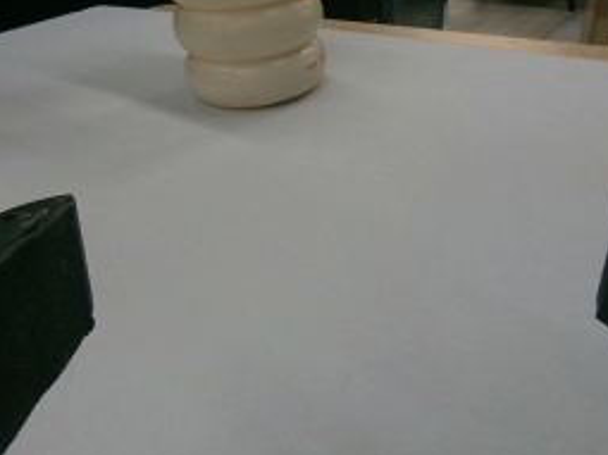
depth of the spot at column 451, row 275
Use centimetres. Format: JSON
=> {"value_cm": 20.1}
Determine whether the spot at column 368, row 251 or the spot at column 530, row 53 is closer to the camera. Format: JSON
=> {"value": "spot at column 368, row 251"}
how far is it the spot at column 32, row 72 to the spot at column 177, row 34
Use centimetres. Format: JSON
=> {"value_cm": 21.2}
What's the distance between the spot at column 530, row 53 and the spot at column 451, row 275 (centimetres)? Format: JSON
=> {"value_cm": 27.3}
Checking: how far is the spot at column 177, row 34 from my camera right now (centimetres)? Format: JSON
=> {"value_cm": 34.7}
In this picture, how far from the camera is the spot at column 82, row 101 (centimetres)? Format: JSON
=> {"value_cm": 40.2}
